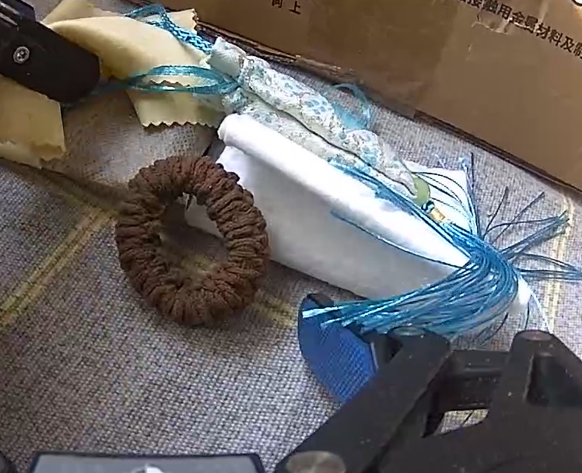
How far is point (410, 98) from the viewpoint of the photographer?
0.23m

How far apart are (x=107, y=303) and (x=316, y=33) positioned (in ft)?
0.45

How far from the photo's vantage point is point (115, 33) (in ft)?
0.53

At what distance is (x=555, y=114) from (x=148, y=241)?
6.45 inches

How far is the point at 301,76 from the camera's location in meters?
0.24

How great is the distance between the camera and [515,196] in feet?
0.74

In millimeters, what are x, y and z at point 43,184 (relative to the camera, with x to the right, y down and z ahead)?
(-80, -16, 176)

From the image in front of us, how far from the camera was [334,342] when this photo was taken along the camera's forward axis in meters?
0.14

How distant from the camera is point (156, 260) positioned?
6.16 inches

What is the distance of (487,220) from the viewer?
0.714 feet

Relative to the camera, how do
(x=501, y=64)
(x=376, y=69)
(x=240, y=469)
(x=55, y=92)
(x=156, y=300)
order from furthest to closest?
(x=376, y=69) → (x=501, y=64) → (x=156, y=300) → (x=55, y=92) → (x=240, y=469)

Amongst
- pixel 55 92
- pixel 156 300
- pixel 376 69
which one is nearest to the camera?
pixel 55 92

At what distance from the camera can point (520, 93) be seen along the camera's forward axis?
211mm

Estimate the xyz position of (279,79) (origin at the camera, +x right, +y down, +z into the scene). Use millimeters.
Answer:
(-3, -47, 171)

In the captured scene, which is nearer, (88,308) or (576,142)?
(88,308)

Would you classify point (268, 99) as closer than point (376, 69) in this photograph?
Yes

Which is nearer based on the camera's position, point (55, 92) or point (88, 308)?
point (55, 92)

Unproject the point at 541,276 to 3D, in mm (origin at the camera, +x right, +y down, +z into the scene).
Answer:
(97, 17, 207)

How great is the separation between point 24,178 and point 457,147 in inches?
6.68

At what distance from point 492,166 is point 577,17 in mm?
72

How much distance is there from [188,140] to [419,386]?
4.61 inches

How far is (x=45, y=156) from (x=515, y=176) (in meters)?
0.18

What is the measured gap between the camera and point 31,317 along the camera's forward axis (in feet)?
0.49
